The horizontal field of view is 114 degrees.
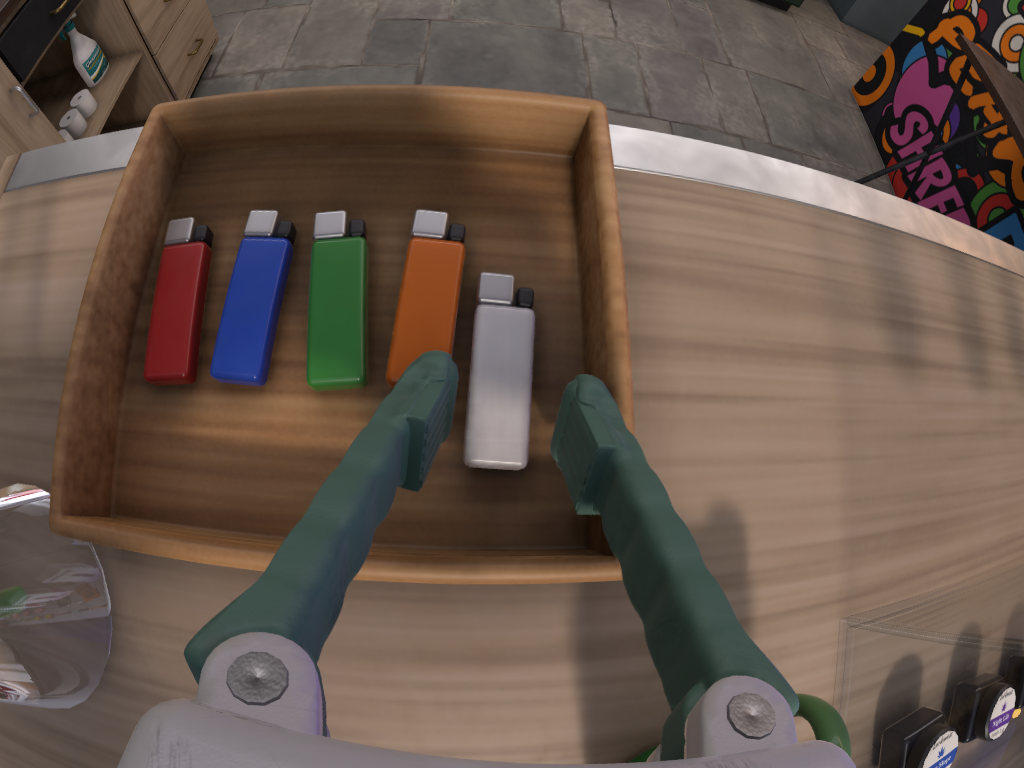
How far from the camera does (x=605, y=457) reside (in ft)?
0.46

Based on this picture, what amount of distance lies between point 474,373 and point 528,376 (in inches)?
0.81

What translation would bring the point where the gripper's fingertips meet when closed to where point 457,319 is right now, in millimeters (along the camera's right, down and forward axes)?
(-20, -35, 33)

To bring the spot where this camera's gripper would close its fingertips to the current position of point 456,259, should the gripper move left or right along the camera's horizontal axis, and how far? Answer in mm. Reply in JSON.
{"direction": "left", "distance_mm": 20}

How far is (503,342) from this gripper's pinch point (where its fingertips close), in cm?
3.2

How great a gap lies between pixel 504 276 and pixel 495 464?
2.96 inches

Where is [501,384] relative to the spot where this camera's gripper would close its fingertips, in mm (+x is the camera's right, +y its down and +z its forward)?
(-2, -8, 16)

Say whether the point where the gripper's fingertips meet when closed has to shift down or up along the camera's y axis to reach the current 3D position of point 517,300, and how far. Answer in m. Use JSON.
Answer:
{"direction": "up", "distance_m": 0.042}

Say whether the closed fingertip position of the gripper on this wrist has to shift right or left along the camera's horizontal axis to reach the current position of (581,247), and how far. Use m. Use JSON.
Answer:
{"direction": "right", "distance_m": 0.033}

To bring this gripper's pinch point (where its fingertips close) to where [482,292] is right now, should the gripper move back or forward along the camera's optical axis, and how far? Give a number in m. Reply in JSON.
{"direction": "forward", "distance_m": 0.025}

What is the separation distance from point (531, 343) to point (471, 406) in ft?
0.11

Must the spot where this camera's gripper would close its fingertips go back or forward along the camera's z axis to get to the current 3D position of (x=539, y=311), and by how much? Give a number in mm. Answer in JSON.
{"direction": "forward", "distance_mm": 38}

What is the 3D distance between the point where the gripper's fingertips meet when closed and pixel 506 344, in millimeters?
31

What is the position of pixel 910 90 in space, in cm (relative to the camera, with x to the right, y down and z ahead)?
(175.6, -129.3, 151.3)

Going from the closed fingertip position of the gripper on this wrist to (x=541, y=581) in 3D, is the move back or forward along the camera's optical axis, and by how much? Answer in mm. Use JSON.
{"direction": "back", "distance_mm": 22}

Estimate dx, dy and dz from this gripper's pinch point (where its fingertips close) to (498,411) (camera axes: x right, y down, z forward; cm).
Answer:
(-0.3, 0.2, 1.3)

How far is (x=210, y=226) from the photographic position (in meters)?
0.21

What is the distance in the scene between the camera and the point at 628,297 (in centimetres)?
23.1

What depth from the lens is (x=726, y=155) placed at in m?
0.27

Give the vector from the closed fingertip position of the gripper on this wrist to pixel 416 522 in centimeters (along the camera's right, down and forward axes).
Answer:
(-3.4, 4.4, 1.1)
